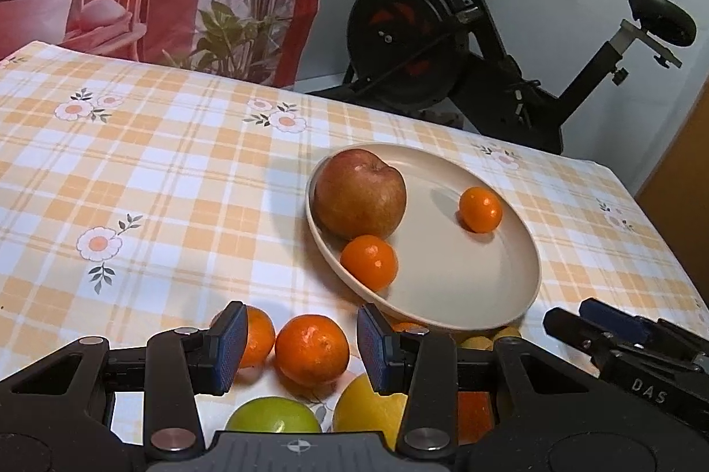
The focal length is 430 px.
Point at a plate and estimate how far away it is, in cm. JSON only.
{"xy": [494, 282], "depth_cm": 31.2}
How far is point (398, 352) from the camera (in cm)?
10.6
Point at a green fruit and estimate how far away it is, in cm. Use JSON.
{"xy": [273, 415], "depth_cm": 16.8}
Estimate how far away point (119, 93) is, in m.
0.41
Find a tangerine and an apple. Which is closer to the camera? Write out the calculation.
Tangerine: pixel (312, 349), depth ≈ 21.0 cm
Apple: pixel (359, 193), depth ≈ 27.9 cm
Compare the depths: 21.0 < 27.9
Closer to the camera: tangerine
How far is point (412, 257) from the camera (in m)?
0.32
